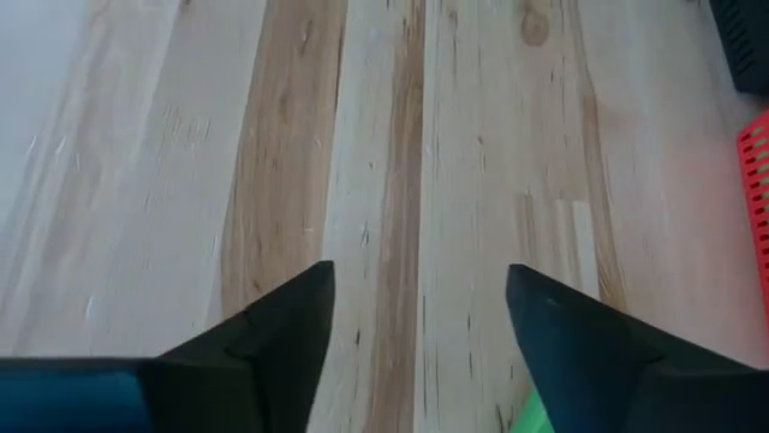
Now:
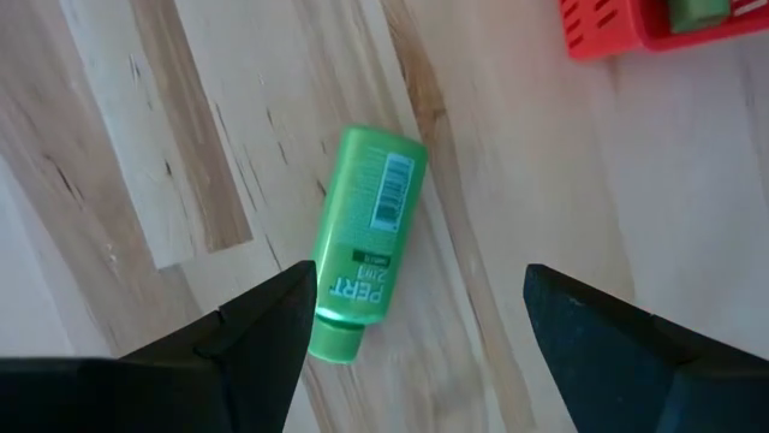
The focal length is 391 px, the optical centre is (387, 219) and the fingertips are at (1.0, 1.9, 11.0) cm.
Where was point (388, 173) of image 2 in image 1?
out of view
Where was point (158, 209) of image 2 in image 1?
[331, 375]
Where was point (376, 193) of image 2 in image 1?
out of view
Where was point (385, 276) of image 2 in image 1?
out of view
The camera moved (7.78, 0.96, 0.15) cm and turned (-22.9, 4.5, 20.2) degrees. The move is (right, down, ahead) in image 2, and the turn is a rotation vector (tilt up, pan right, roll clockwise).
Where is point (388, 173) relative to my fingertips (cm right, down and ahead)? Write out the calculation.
Same point in image 1: out of view, so can't triangulate
Depth by eye ≈ 16.1 cm
Right of the camera = (x − centre x) × depth ÷ focal length = (388 − 387) × 16.1 ÷ 391 = 0.0 cm
Down from the camera = (y − centre y) × depth ÷ focal length = (173 − 219) × 16.1 ÷ 391 = -1.9 cm
From the fingertips = (right, down, depth) − fingertips = (0.0, -1.9, 16.1) − (1.0, 1.9, 11.0) = (-1.0, -3.8, 5.1) cm
Between the fingers? no
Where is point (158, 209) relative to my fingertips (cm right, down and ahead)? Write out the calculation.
Same point in image 1: (331, 375)
Lens distortion: small
Corrected for the turn = (331, 375) rotated by (22.9, -4.5, -20.2) degrees = (333, 229)
Parallax in x = 333 − 158 = 175 px
Pixels from centre = 333 − 387 = -54 px
Depth = (focal length × move right − pixels from centre × move ahead) ÷ parallax = (391 × 7.78 − (-54) × 0.15) ÷ 175 = (3041.98 − (-8.1)) ÷ 175 = 3050.08 ÷ 175 = 17.4 cm
Right of the camera = (x − centre x) × depth ÷ focal length = (158 − 387) × 17.4 ÷ 391 = -10.2 cm
Down from the camera = (y − centre y) × depth ÷ focal length = (209 − 219) × 17.4 ÷ 391 = -0.4 cm
From the fingertips = (right, down, depth) − fingertips = (-10.2, -0.4, 17.4) − (1.0, 1.9, 11.0) = (-11.2, -2.3, 6.4) cm
Between the fingers? no
